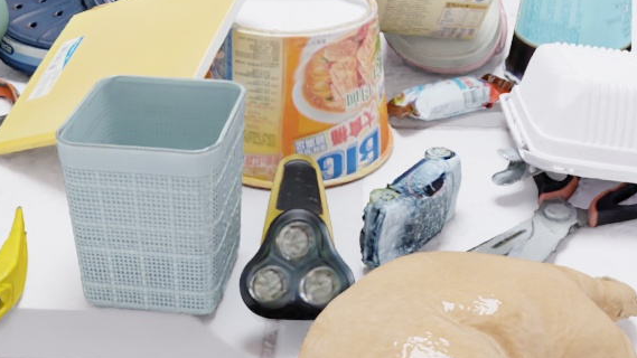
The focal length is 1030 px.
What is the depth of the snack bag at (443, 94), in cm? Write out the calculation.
Endpoints: (387, 111), (515, 83)
Real size ~ 10.2 cm
Size in the image = sqrt((515 - 387)**2 + (111 - 83)**2) = 131 px
Distance from the camera = focal length * real size / size in the image = 1030 * 10.2 / 131 = 80.2 cm
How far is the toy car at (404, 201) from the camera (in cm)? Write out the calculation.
Endpoints: (360, 247), (461, 171)
Real size ~ 7.7 cm
Size in the image = sqrt((461 - 360)**2 + (247 - 171)**2) = 126 px
Distance from the camera = focal length * real size / size in the image = 1030 * 7.7 / 126 = 62.9 cm
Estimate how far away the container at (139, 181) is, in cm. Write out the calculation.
Endpoints: (150, 76), (150, 311)
Real size ~ 13.4 cm
Size in the image = 311 - 76 = 235 px
Distance from the camera = focal length * real size / size in the image = 1030 * 13.4 / 235 = 58.7 cm
